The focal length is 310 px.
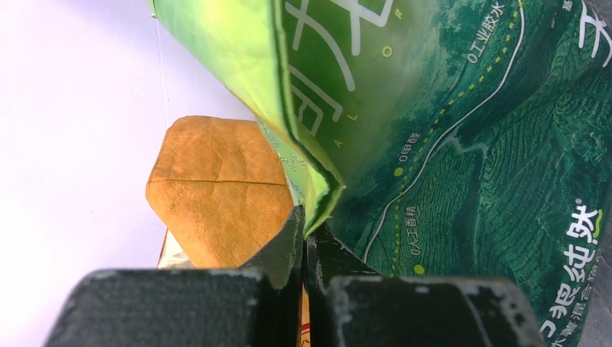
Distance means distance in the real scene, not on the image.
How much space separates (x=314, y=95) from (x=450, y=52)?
0.07m

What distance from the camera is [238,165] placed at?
0.990 ft

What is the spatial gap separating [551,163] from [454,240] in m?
0.07

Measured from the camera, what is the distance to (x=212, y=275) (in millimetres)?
34

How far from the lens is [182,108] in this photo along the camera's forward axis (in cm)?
51.9

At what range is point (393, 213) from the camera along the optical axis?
17.5 cm

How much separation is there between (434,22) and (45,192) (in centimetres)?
53.3

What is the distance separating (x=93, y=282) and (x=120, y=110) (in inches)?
21.07

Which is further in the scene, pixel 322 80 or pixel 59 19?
pixel 59 19

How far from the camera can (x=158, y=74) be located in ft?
1.67

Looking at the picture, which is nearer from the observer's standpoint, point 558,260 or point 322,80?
point 322,80

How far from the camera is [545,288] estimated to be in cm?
17.2

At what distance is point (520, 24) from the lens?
14.9 centimetres

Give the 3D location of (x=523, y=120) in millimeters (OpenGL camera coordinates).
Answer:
(123, 31, -178)

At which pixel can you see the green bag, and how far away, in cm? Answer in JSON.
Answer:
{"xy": [469, 159], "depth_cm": 18.2}

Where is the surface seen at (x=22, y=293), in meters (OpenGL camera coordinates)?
(-0.392, -0.162, -0.420)

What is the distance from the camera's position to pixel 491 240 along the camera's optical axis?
7.00 inches

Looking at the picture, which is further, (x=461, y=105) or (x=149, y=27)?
(x=149, y=27)
